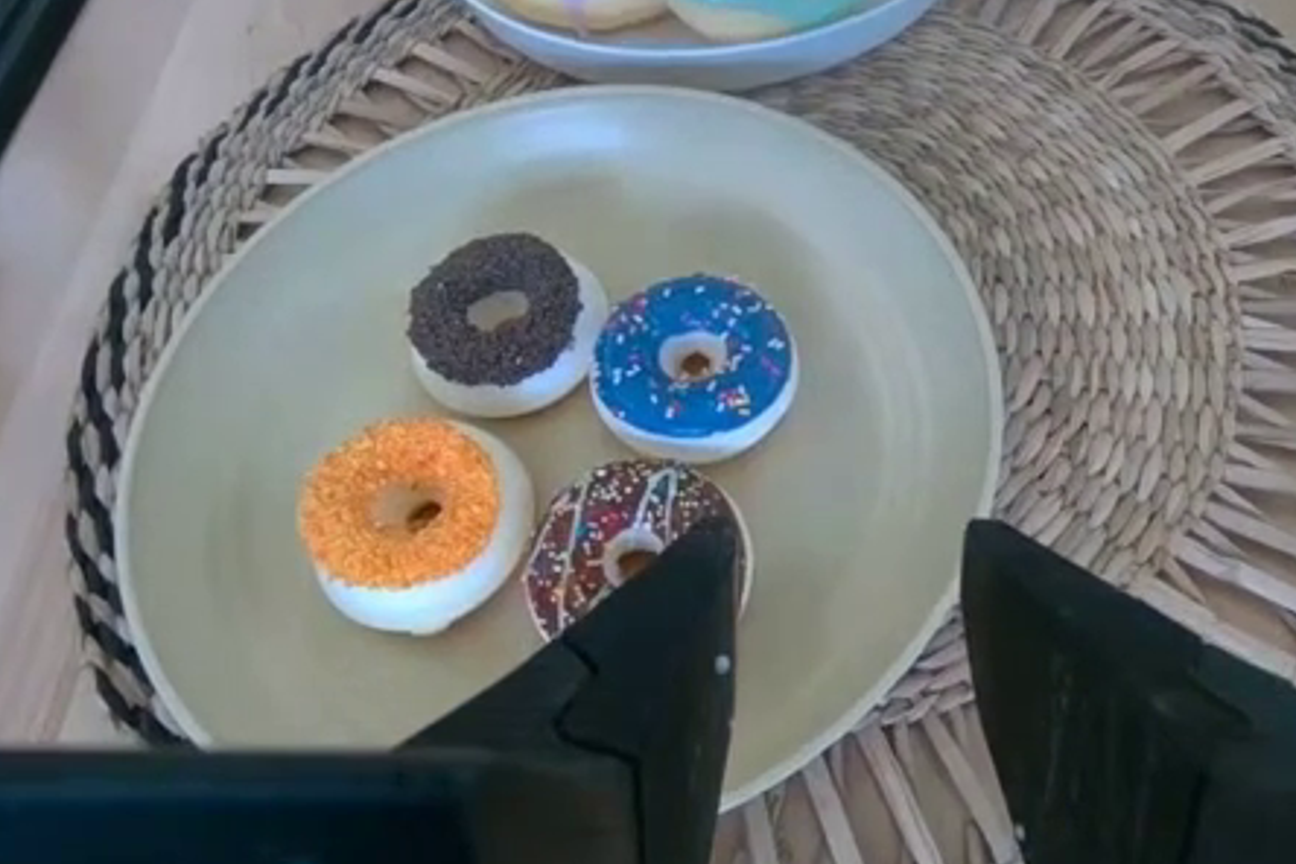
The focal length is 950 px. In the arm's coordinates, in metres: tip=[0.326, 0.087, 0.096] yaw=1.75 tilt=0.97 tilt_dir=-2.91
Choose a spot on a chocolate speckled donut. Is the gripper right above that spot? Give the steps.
Chocolate speckled donut: at (623, 541)
Spot straight below the gripper: (854, 804)
Offset right in the picture ≈ -0.046 m
Offset up in the picture ≈ 0.048 m
Picture right, in the arm's axes = (cos(yaw), sin(yaw)) = (cos(1.75), sin(1.75)) = (-0.178, 0.984)
Picture up, in the arm's axes = (-sin(yaw), cos(yaw)) = (-0.984, -0.178)
Move = offset right × picture right + offset up × picture up = -0.046 × (-0.178, 0.984) + 0.048 × (-0.984, -0.178) = (-0.039, -0.054) m
New position = tip + move = (0.326, 0.087) + (-0.039, -0.054) = (0.287, 0.033) m
Distance to move = √((-0.039)² + (-0.054)²) = 0.067 m
Lined up (within 0.02 m)? 0.067 ≥ 0.02, so no
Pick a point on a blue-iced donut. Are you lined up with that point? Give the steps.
Blue-iced donut: at (693, 363)
Spot straight below the gripper: (854, 804)
Offset right in the picture ≈ -0.033 m
Offset up in the picture ≈ 0.093 m
Picture right, in the arm's axes = (cos(yaw), sin(yaw)) = (cos(1.75), sin(1.75)) = (-0.178, 0.984)
Picture up, in the arm's axes = (-sin(yaw), cos(yaw)) = (-0.984, -0.178)
Move = offset right × picture right + offset up × picture up = -0.033 × (-0.178, 0.984) + 0.093 × (-0.984, -0.178) = (-0.086, -0.049) m
New position = tip + move = (0.326, 0.087) + (-0.086, -0.049) = (0.240, 0.038) m
Distance to move = √((-0.086)² + (-0.049)²) = 0.099 m
Lined up (within 0.02 m)? 0.099 ≥ 0.02, so no
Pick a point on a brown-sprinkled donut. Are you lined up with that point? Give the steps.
Brown-sprinkled donut: at (500, 322)
Spot straight below the gripper: (854, 804)
Offset right in the picture ≈ -0.081 m
Offset up in the picture ≈ 0.108 m
Picture right, in the arm's axes = (cos(yaw), sin(yaw)) = (cos(1.75), sin(1.75)) = (-0.178, 0.984)
Picture up, in the arm's axes = (-sin(yaw), cos(yaw)) = (-0.984, -0.178)
Move = offset right × picture right + offset up × picture up = -0.081 × (-0.178, 0.984) + 0.108 × (-0.984, -0.178) = (-0.092, -0.099) m
New position = tip + move = (0.326, 0.087) + (-0.092, -0.099) = (0.234, -0.012) m
Distance to move = √((-0.092)² + (-0.099)²) = 0.135 m
Lined up (within 0.02 m)? 0.135 ≥ 0.02, so no
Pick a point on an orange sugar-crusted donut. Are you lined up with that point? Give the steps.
Orange sugar-crusted donut: at (407, 515)
Spot straight below the gripper: (854, 804)
Offset right in the picture ≈ -0.096 m
Offset up in the picture ≈ 0.056 m
Picture right, in the arm's axes = (cos(yaw), sin(yaw)) = (cos(1.75), sin(1.75)) = (-0.178, 0.984)
Picture up, in the arm's axes = (-sin(yaw), cos(yaw)) = (-0.984, -0.178)
Move = offset right × picture right + offset up × picture up = -0.096 × (-0.178, 0.984) + 0.056 × (-0.984, -0.178) = (-0.038, -0.104) m
New position = tip + move = (0.326, 0.087) + (-0.038, -0.104) = (0.288, -0.017) m
Distance to move = √((-0.038)² + (-0.104)²) = 0.111 m
Lined up (within 0.02 m)? 0.111 ≥ 0.02, so no
